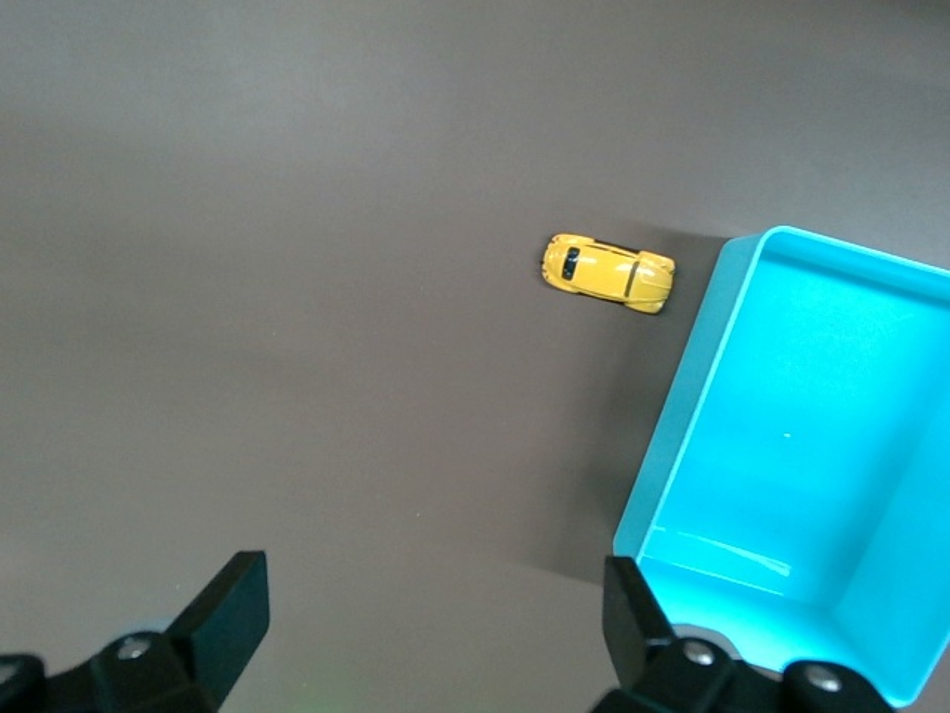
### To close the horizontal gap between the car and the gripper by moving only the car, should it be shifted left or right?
Left.

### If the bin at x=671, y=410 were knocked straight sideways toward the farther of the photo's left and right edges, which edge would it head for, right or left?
Left.

